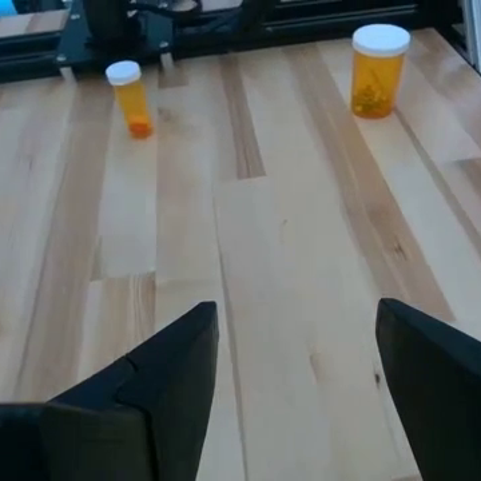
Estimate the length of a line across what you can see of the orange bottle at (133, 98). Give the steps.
Real span ≈ 6.6 cm
Edge pixels: (118, 61), (149, 135)
Span in the image = √((149 - 118)² + (135 - 61)²) = 80 px
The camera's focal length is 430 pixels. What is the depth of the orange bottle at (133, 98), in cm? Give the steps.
Distance from the camera = focal length · real span / span in the image = 430 · 6.6 / 80 = 35.5 cm
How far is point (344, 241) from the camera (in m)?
0.297
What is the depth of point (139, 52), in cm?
45.0
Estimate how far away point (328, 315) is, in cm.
25.9
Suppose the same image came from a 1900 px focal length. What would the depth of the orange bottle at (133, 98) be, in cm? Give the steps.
Distance from the camera = focal length · real span / span in the image = 1900 · 6.6 / 80 = 156.8 cm
